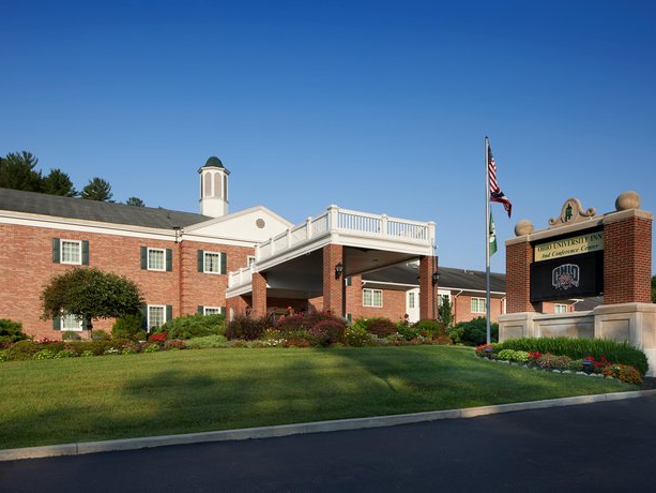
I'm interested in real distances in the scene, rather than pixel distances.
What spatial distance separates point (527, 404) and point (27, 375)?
36.3 feet

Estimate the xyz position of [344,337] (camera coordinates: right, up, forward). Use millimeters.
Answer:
(567, -3213, 20366)

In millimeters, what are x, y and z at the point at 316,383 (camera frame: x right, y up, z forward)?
(-254, -2928, 12286)

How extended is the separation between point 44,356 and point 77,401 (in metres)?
9.96

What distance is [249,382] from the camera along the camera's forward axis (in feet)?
40.7

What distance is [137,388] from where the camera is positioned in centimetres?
1159

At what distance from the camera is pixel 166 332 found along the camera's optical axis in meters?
30.2

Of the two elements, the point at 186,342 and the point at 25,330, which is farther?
the point at 25,330

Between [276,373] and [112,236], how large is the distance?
22766 mm

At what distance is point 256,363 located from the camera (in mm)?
14572

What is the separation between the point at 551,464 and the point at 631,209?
446 inches

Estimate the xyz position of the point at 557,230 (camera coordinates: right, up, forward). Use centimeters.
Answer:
(726, 49, 1838)

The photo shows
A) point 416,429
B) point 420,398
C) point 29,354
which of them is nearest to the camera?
point 416,429

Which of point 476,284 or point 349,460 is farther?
point 476,284

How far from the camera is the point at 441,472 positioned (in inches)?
256

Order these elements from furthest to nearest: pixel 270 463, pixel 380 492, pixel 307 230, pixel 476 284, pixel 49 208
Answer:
pixel 476 284
pixel 49 208
pixel 307 230
pixel 270 463
pixel 380 492

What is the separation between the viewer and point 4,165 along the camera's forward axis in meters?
57.6

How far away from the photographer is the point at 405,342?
2170cm

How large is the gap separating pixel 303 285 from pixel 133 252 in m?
10.4

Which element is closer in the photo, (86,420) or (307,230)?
(86,420)

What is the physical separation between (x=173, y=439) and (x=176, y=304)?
27132 mm

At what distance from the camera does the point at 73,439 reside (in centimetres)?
799

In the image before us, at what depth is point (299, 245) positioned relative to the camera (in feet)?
84.9
